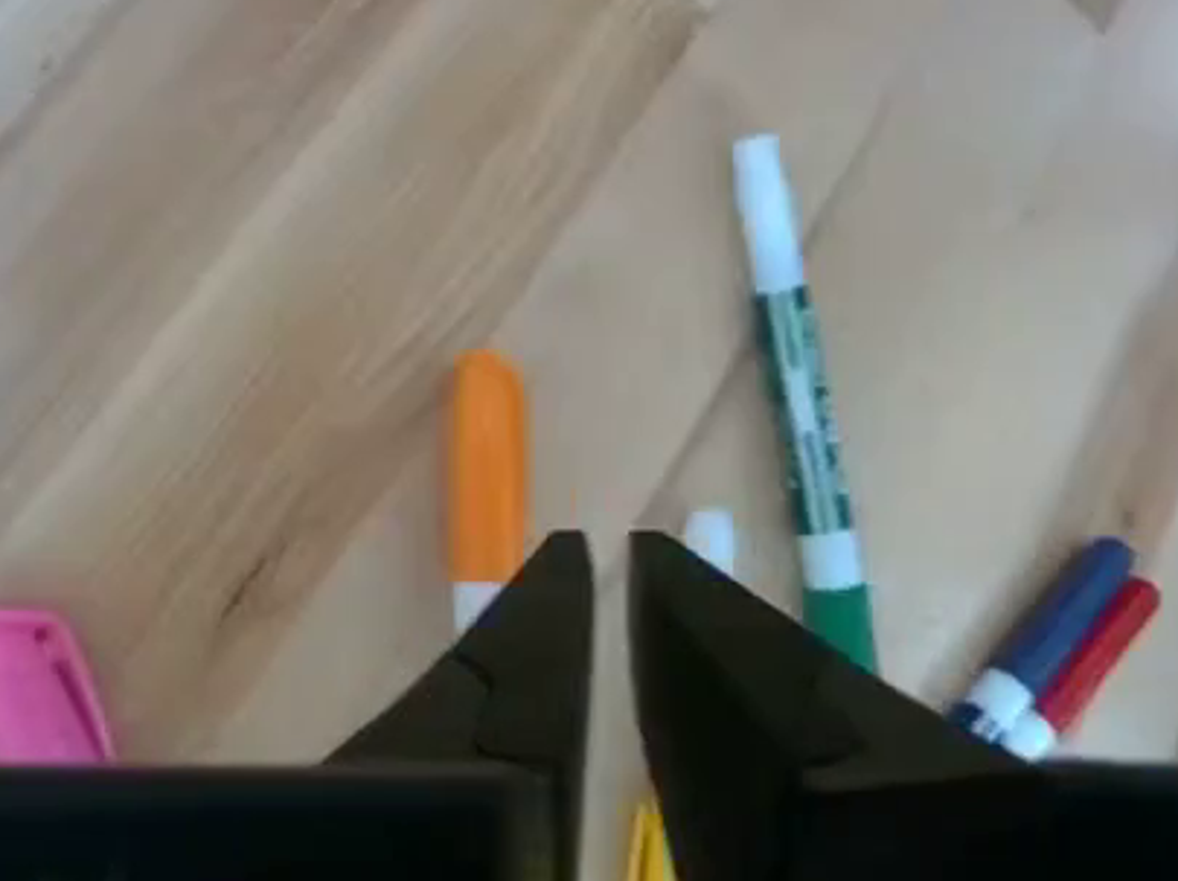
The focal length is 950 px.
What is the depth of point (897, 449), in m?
0.203
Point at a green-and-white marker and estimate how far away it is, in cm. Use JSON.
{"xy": [798, 393], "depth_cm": 18.2}
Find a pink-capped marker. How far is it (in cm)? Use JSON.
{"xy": [33, 690], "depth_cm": 12.9}
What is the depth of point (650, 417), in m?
0.179
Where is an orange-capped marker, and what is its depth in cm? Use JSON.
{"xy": [484, 466], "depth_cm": 15.9}
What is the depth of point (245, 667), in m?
0.149
